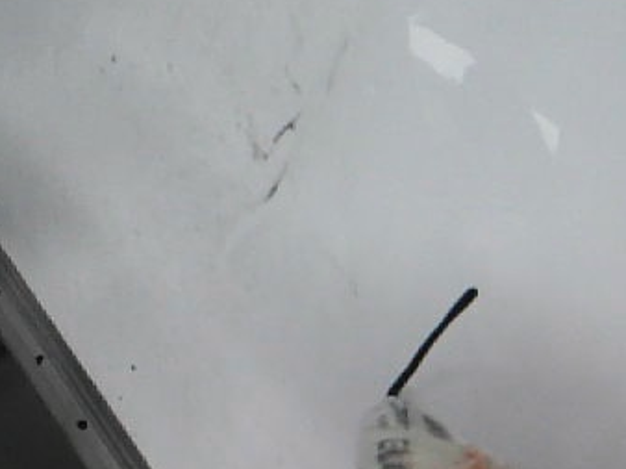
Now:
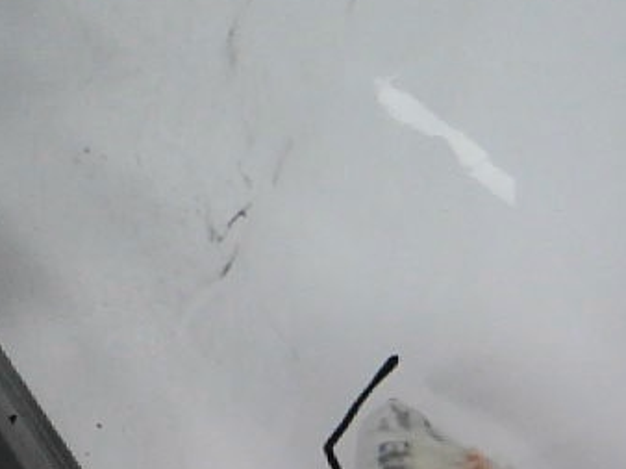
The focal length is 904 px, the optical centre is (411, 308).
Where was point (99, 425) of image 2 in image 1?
[132, 366]
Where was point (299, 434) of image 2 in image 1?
[356, 379]
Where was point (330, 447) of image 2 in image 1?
[396, 391]
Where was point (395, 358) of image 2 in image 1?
[473, 291]
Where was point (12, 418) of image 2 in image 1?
[38, 358]
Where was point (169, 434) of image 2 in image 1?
[210, 377]
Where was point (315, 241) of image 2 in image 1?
[377, 156]
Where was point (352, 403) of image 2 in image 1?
[422, 343]
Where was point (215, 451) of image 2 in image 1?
[262, 396]
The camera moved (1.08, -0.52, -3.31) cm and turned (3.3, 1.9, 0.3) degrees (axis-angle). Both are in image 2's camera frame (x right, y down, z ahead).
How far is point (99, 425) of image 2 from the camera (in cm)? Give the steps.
Same point in image 1: (132, 366)
Lens distortion: small
Corrected for the turn = (132, 366) rotated by (-3.3, -1.9, -0.3) degrees = (98, 421)
Parallax in y = 421 − 425 = -4 px, too small to triangulate
Estimated depth ≈ 29.8 cm
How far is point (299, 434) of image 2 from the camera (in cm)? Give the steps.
Same point in image 1: (356, 379)
Lens distortion: small
Corrected for the turn = (356, 379) rotated by (-3.3, -1.9, -0.3) degrees = (326, 432)
Parallax in x = 326 − 299 = 27 px
Pixels from centre = 326 − 411 = -85 px
Depth = (focal length × move right − pixels from centre × move ahead) ÷ parallax = (904 × 1.08 − (-85) × (-3.31)) ÷ 27 = (976.32 − 281.35) ÷ 27 = 694.97 ÷ 27 = 25.7 cm
